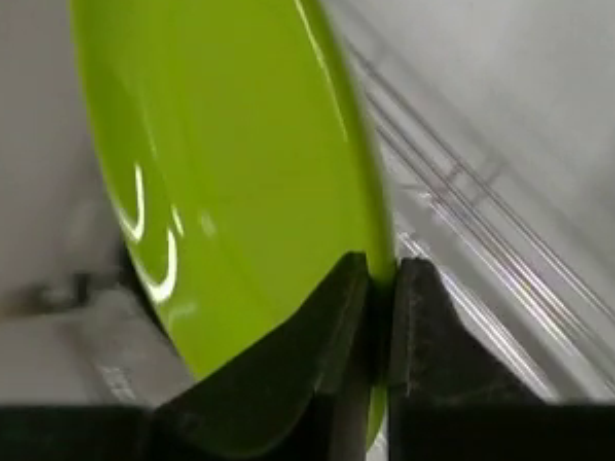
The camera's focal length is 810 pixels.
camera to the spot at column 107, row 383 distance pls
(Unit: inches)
30.8 in
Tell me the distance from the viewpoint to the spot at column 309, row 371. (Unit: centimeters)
9.1 cm
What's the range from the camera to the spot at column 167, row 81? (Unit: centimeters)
22.1 cm
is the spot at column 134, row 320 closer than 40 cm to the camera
no
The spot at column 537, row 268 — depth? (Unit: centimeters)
41.8 cm
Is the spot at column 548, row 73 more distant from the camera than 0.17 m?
yes
